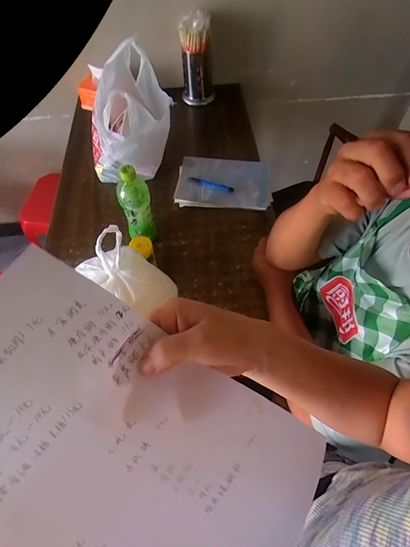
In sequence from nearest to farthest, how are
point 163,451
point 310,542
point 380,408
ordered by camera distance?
1. point 163,451
2. point 310,542
3. point 380,408

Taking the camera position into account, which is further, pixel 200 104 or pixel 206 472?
pixel 200 104

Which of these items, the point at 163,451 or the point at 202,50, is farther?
the point at 202,50

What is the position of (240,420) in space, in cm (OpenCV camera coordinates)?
(2.8, 11.6, 24.3)

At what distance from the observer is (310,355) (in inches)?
11.43

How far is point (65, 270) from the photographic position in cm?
21.7

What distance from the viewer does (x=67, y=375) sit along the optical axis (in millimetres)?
197

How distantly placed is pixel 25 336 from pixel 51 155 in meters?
1.354

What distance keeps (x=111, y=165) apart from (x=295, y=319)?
0.626 meters

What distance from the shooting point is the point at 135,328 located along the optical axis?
22.6 centimetres

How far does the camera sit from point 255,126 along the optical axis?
1.452 m

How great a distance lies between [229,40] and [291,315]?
3.928 feet

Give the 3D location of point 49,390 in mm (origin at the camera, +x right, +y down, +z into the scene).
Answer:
(-97, 73, 192)

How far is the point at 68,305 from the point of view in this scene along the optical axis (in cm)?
21.1

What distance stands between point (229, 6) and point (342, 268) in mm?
1184

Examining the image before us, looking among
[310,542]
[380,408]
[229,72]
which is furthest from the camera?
[229,72]

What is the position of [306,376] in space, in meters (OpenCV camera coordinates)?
(0.094, 0.096, 0.287)

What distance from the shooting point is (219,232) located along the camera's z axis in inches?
31.07

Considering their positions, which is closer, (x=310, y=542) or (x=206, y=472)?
(x=206, y=472)

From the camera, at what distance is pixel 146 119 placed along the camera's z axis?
745 millimetres

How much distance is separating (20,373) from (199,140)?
93.1cm

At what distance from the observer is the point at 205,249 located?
29.97 inches

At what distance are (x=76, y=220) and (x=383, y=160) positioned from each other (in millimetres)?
743
